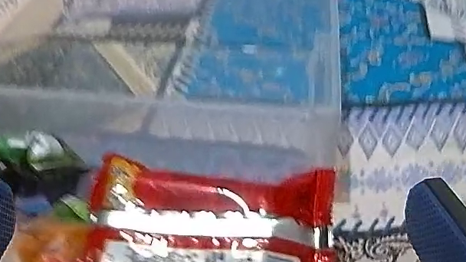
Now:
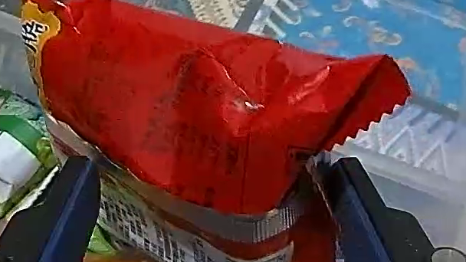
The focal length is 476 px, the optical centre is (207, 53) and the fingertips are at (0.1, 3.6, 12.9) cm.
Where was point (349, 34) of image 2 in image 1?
[229, 79]
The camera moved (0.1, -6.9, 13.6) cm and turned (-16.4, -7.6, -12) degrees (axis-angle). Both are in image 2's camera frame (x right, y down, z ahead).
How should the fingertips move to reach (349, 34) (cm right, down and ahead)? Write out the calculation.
Same point in image 1: (229, 79)
Lens distortion: small
Corrected for the turn = (229, 79) rotated by (16.4, 7.6, 12) degrees = (303, -48)
Disparity in y = -48 - 34 = -82 px
Pixels from centre = -48 - 53 = -101 px
Depth = (focal length * move down - pixels from centre * move ahead) / disparity = (476 * (-6.9) - (-101) * 13.6) / (-82) = (-3284.4 - (-1373.6)) / (-82) = -1910.8 / (-82) = 23.3 cm
Right of the camera: about 7.2 cm
Down from the camera: about -1.0 cm
Offset = (right, down, depth) - fingertips = (7.2, -1.0, 23.3) - (0.1, 3.6, 12.9) = (7.1, -4.6, 10.4) cm
Between the fingers? no
